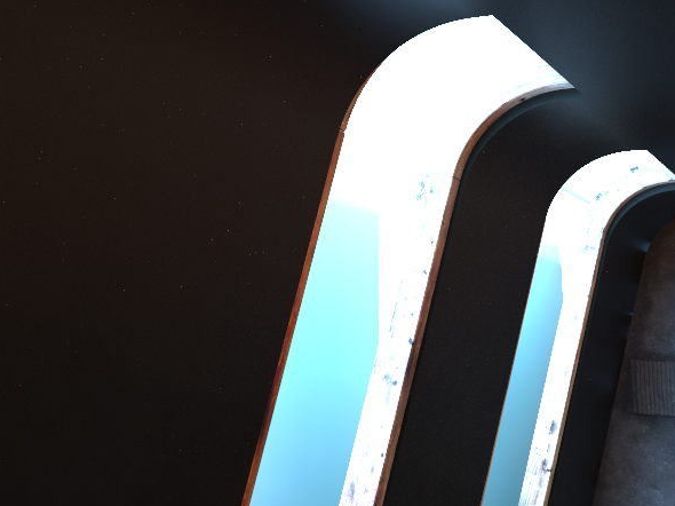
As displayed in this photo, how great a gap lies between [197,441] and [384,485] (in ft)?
6.29

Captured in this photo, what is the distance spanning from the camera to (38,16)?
2.49 m

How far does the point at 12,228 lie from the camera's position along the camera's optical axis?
264cm

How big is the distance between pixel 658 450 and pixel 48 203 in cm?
792

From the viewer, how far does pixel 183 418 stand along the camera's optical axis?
3.61 m

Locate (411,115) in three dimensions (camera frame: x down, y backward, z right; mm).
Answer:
(-1078, -7976, 589)

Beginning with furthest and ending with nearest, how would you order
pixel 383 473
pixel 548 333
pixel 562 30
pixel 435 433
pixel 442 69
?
pixel 548 333, pixel 442 69, pixel 435 433, pixel 383 473, pixel 562 30

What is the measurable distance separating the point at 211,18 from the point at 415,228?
2494mm

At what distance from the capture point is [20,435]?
2.90 meters

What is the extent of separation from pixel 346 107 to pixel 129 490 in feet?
5.32

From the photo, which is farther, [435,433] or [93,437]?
[435,433]

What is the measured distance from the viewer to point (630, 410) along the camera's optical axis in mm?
9708

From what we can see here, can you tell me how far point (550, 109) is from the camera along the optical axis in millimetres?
5337

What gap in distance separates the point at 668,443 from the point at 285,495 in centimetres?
468

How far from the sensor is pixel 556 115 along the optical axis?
5464 millimetres

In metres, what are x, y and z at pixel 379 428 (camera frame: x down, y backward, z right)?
(0.85, -5.38, 0.20)

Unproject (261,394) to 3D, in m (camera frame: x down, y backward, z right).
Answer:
(0.53, -4.04, -0.30)

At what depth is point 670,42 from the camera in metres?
4.13

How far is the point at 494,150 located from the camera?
549 centimetres

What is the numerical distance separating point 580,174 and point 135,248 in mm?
8404

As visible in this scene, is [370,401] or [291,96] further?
[370,401]

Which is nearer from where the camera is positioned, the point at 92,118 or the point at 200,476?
the point at 92,118

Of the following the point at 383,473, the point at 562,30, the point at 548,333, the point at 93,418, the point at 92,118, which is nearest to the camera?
the point at 92,118
